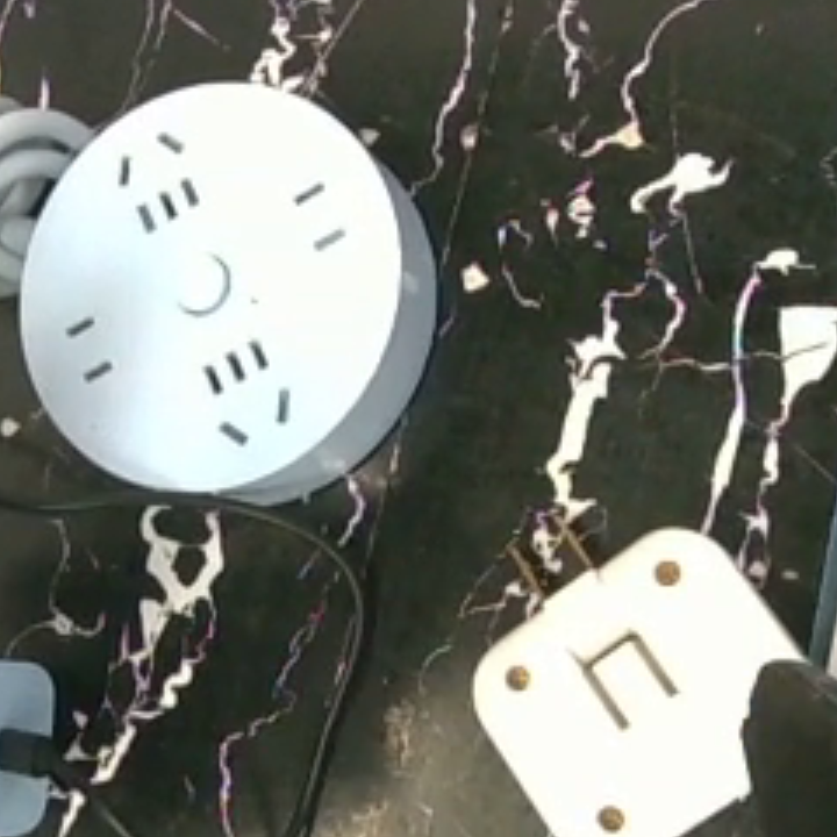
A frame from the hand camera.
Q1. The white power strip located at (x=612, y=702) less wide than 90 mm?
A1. Yes.

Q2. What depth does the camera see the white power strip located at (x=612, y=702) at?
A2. 293 mm.

